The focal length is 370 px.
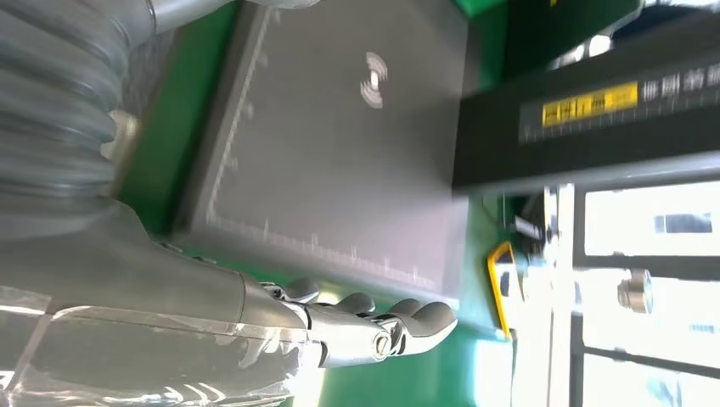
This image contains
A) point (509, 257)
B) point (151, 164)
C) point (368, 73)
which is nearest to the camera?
point (151, 164)

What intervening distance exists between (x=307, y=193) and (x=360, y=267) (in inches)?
3.94

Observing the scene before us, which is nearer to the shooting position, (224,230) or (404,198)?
(224,230)

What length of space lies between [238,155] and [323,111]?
105 mm

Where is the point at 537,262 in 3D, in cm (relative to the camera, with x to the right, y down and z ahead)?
(34.3, 10.4, 69.9)

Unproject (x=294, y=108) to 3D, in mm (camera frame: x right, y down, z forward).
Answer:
(-61, -95, 345)

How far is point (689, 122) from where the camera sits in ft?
1.084

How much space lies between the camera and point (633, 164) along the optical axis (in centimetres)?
35.6

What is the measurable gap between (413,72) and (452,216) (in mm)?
199

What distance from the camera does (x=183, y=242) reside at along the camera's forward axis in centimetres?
27.7

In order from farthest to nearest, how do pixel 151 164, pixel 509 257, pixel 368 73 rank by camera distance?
pixel 509 257 > pixel 368 73 > pixel 151 164

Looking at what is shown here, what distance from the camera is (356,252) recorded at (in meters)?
0.386

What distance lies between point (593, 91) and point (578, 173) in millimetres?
95

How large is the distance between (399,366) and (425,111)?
33.6 centimetres

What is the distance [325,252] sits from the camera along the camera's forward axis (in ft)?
1.178

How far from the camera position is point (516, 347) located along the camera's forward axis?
2.293ft

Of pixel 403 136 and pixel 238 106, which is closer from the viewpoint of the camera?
pixel 238 106

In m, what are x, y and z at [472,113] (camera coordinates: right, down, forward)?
(0.161, -0.135, 0.517)

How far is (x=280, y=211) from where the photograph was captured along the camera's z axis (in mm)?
328

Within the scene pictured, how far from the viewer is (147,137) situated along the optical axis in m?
0.289

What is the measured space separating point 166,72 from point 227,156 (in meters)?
0.090

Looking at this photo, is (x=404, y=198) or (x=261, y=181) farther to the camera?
(x=404, y=198)

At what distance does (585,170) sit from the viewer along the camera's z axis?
386 mm
